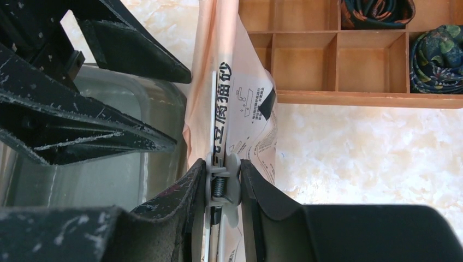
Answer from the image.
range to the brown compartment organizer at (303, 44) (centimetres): 35
